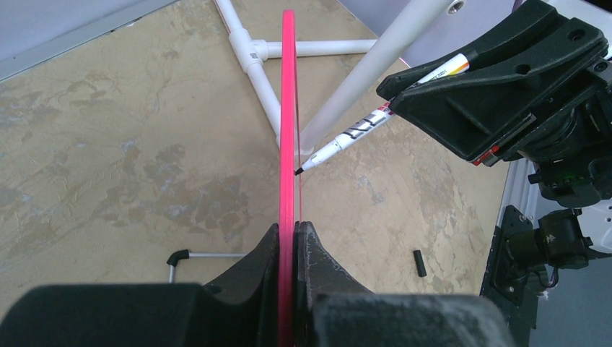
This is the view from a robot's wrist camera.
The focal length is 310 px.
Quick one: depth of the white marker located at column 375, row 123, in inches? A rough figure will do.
It's about 8 in away.
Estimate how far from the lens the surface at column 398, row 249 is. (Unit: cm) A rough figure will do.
Its depth is about 49 cm.
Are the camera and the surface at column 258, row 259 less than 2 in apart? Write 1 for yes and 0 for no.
0
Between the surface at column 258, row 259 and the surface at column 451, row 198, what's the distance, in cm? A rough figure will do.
About 57 cm apart.
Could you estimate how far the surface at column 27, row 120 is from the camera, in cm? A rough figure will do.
Looks like 34 cm.
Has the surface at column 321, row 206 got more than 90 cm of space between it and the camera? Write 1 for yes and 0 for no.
0
